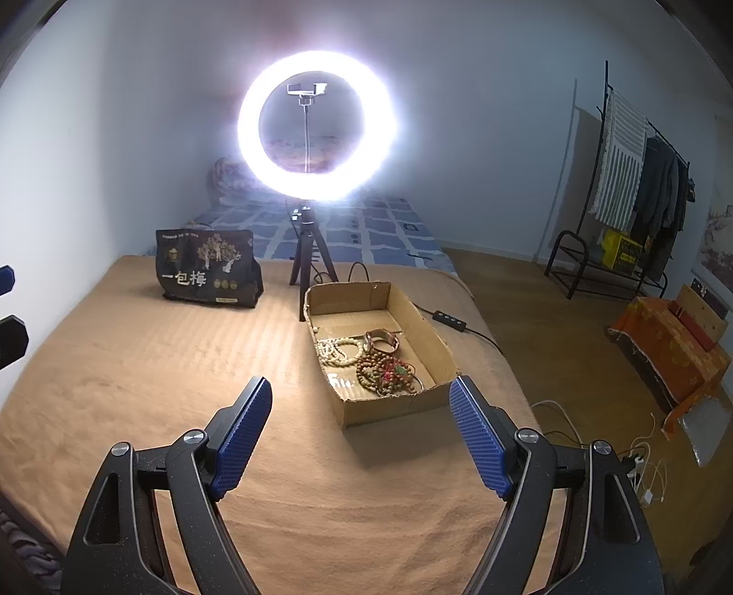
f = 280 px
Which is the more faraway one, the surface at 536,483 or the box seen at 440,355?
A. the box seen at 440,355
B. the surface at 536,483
A
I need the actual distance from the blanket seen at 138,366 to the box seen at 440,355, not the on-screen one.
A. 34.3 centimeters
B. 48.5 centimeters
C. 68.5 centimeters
B
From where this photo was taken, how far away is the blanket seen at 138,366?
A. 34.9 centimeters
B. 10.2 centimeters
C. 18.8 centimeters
A
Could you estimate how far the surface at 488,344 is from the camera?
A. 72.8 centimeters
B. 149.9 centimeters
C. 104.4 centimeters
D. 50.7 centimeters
D
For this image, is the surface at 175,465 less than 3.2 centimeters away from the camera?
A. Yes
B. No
B
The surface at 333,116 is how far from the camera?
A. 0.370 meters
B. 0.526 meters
A
